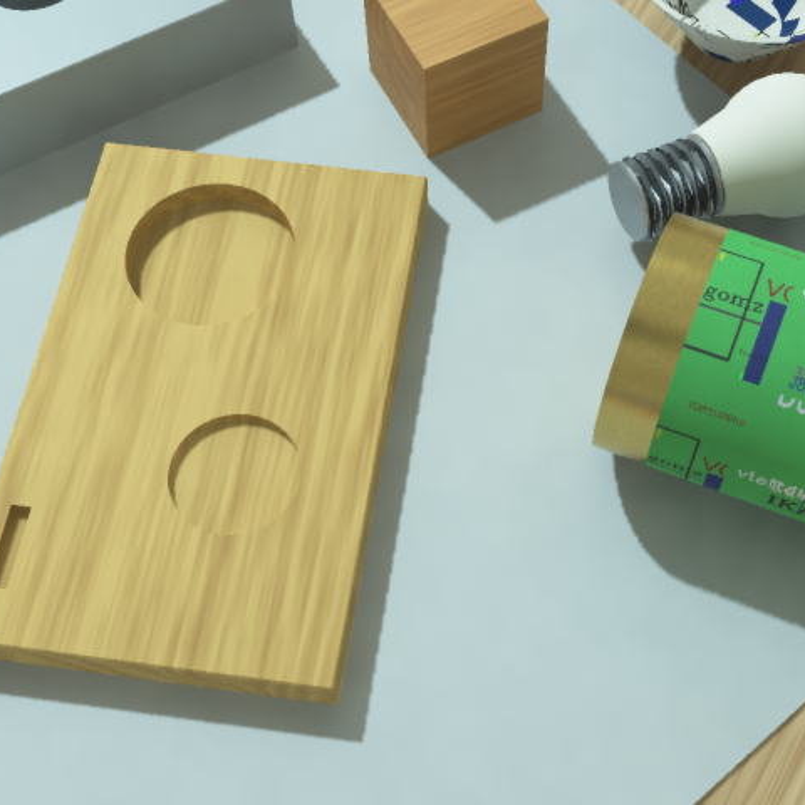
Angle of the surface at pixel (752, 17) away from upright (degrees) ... 90
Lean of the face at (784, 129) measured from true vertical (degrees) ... 61
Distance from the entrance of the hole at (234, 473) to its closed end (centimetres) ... 0.3
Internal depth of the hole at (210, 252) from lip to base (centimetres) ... 0.8
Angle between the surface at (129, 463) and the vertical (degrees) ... 90
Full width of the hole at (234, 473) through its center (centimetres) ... 3.6
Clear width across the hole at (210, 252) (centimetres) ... 5.1
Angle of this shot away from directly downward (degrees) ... 28
